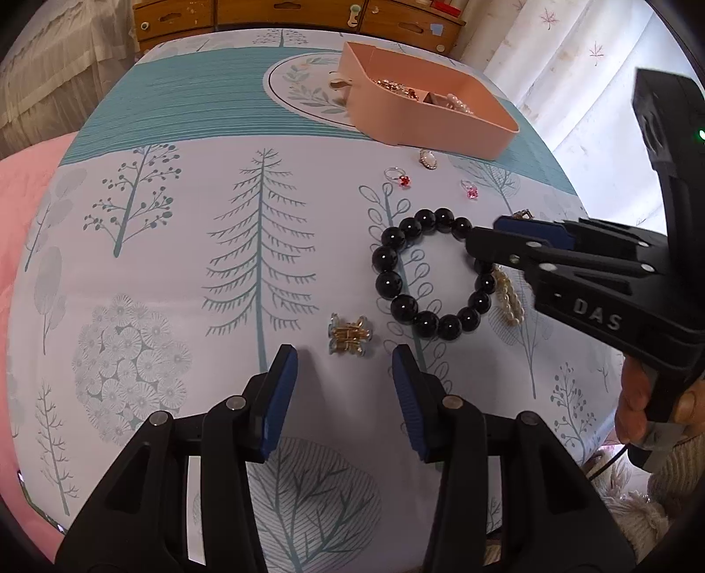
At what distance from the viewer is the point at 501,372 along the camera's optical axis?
0.150 meters

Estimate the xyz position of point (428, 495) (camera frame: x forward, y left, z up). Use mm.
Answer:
(112, -46, -122)

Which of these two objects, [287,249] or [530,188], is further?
[530,188]

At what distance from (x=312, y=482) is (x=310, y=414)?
0.037 m

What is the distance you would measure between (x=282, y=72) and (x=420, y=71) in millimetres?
160

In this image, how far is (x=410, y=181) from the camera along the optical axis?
19.5 centimetres

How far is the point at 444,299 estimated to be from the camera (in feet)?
0.527

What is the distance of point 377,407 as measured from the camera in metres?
0.129

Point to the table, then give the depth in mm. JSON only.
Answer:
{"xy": [176, 264], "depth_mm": 135}

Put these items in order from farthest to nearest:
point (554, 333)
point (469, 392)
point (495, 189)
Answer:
point (495, 189) → point (554, 333) → point (469, 392)

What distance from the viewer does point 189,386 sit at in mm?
113

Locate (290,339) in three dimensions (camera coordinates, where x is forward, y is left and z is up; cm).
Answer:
(13.4, 2.8, -3.1)

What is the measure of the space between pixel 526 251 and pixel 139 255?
0.739 ft

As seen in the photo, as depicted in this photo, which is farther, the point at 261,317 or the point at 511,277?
the point at 511,277

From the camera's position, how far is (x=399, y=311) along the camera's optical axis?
5.58 inches

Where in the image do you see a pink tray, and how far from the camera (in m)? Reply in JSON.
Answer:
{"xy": [422, 125], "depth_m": 0.191}

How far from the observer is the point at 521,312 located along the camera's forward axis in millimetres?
168

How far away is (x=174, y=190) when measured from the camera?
0.152 m

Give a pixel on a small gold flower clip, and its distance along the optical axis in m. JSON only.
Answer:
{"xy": [350, 339], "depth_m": 0.133}

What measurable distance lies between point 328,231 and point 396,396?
0.103 metres

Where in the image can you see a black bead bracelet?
(396,246)
